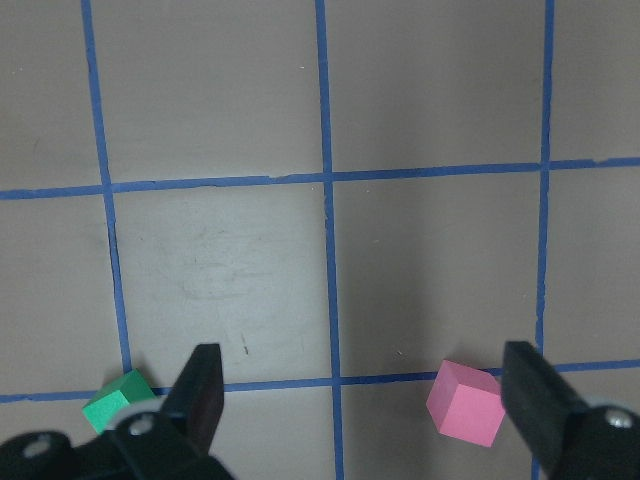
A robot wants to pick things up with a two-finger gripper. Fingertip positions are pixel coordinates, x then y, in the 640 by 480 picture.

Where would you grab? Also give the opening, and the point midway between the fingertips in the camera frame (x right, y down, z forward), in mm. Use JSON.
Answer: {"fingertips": [[428, 427], [455, 360]], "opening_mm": 83, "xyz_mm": [126, 173, 518]}

